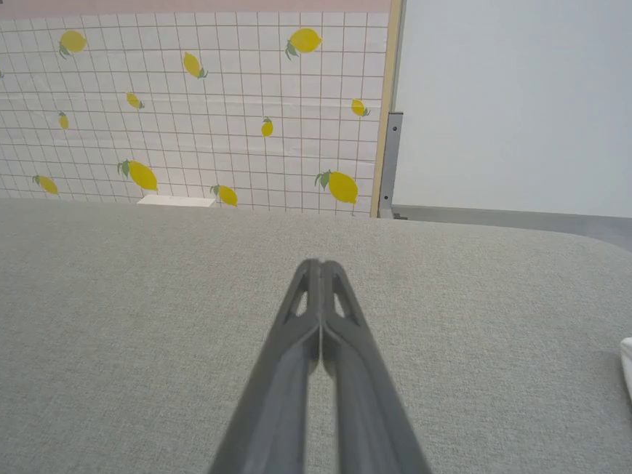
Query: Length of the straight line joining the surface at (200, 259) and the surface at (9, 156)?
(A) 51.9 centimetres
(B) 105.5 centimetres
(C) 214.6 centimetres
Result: B
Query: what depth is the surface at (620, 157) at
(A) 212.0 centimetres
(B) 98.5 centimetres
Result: B
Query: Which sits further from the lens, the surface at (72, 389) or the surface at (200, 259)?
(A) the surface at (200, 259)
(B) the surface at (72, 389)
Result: A
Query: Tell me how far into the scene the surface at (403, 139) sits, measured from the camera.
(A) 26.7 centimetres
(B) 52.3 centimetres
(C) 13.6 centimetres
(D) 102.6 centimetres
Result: D
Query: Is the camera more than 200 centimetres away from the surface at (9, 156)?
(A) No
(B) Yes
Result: A
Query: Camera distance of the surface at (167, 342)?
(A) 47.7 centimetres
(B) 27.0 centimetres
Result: B
